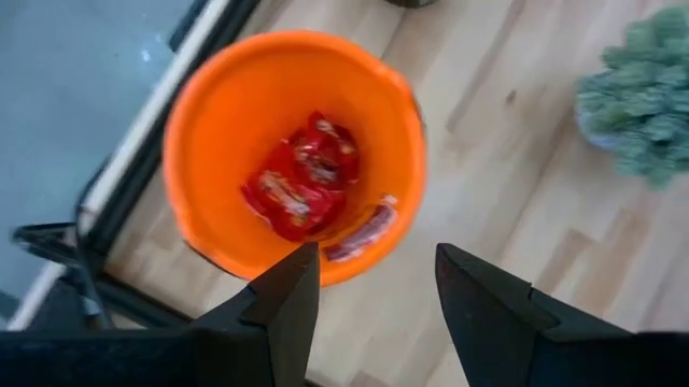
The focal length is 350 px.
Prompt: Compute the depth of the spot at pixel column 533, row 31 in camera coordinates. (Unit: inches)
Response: Around 14.9 inches.

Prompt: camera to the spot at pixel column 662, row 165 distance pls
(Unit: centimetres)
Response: Roughly 28.9 centimetres from the viewpoint.

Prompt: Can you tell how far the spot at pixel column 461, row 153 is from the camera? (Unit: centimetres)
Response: 37.1 centimetres.

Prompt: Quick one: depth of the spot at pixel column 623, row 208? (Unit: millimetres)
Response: 387 millimetres from the camera.

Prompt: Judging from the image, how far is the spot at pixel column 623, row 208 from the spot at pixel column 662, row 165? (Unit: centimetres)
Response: Just about 11.5 centimetres.

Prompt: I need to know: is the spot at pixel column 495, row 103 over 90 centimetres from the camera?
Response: No

